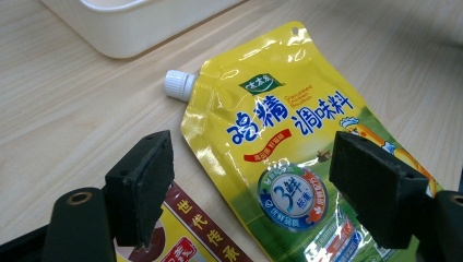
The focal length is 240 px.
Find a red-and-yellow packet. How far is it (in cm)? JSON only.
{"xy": [180, 240], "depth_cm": 11.5}
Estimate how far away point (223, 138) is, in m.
0.16
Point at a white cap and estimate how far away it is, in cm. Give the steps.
Pixel: (178, 85)
Endpoints: (165, 80), (191, 88)
Apparent size = √((191 - 165)² + (88 - 80)²) = 27 px
True size ≈ 2.0 cm
Depth = focal length · true size / apparent size = 240 · 2.0 / 27 = 17.8 cm
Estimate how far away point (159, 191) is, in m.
0.08
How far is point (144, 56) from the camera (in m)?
0.20
